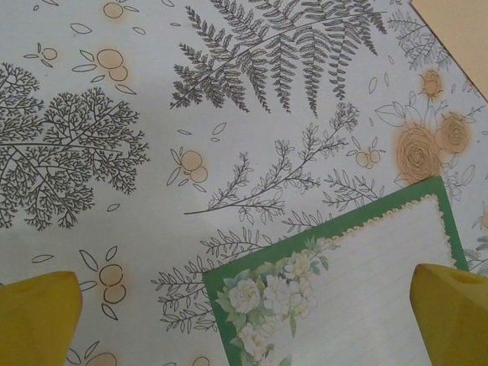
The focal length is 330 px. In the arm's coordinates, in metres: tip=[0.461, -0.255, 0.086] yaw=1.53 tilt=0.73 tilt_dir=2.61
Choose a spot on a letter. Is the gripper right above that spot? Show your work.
Letter: pixel (360, 282)
Where the gripper would land: (189, 261)
Error right in the image ≈ 0.100 m
Error up in the image ≈ -0.017 m
Image right, in the arm's axes = (cos(yaw), sin(yaw)) = (cos(1.53), sin(1.53)) = (0.041, 0.999)
Image up, in the arm's axes = (-sin(yaw), cos(yaw)) = (-0.999, 0.041)
Move = error right · image right + error up · image up = 0.100 · (0.041, 0.999) + (-0.017) · (-0.999, 0.041) = (0.021, 0.099) m
Goal = tip + move = (0.461, -0.255) + (0.021, 0.099) = (0.482, -0.156) m
Distance to move = √(0.021² + 0.099²) = 0.101 m
Lined up (within 0.02 m)? 0.101 ≥ 0.02, so no
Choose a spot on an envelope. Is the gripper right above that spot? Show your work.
Envelope: pixel (469, 22)
Where the gripper would land: (189, 261)
Error right in the image ≈ 0.220 m
Error up in the image ≈ 0.169 m
Image right, in the arm's axes = (cos(yaw), sin(yaw)) = (cos(1.53), sin(1.53)) = (0.041, 0.999)
Image up, in the arm's axes = (-sin(yaw), cos(yaw)) = (-0.999, 0.041)
Move = error right · image right + error up · image up = 0.220 · (0.041, 0.999) + 0.169 · (-0.999, 0.041) = (-0.160, 0.227) m
Goal = tip + move = (0.461, -0.255) + (-0.160, 0.227) = (0.301, -0.028) m
Distance to move = √((-0.160)² + 0.227²) = 0.278 m
Lined up (within 0.02 m)? 0.278 ≥ 0.02, so no
